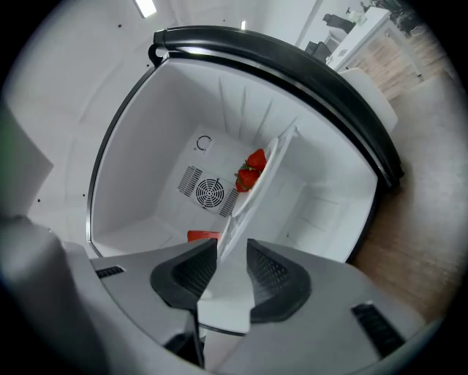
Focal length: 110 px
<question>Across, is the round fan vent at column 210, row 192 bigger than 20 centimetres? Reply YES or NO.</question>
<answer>NO</answer>
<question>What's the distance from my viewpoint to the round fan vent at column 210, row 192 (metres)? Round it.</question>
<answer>0.32 metres</answer>
